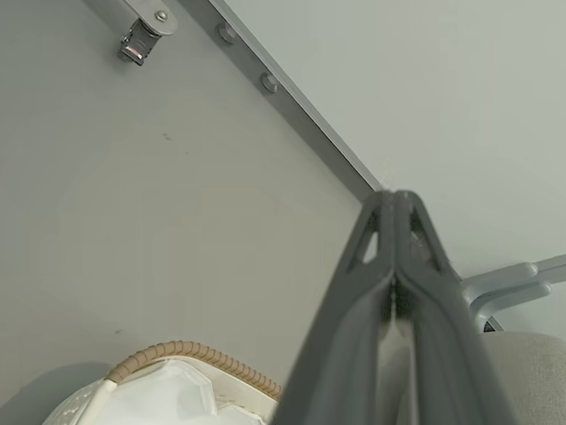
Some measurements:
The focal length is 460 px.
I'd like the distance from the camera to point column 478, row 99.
I'd estimate 615 mm.
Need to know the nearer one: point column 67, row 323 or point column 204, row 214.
Point column 67, row 323 is closest.
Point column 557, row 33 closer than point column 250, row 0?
Yep
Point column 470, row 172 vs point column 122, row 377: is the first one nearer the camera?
Nope
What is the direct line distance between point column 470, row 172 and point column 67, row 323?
Around 578 mm.
